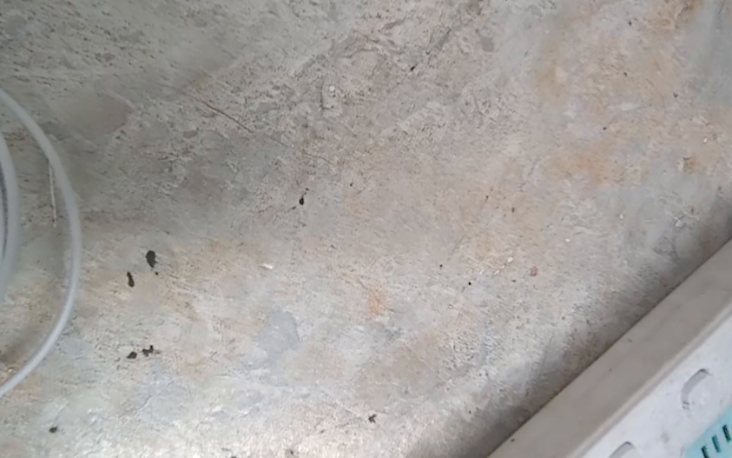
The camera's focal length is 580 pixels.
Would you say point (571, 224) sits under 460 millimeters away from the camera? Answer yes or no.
yes
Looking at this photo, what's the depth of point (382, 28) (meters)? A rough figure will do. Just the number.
0.19
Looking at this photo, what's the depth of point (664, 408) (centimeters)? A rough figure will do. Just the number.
22
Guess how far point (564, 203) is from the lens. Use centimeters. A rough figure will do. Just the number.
23
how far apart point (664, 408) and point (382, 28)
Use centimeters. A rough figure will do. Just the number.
16
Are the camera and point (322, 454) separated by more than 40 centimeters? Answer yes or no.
no
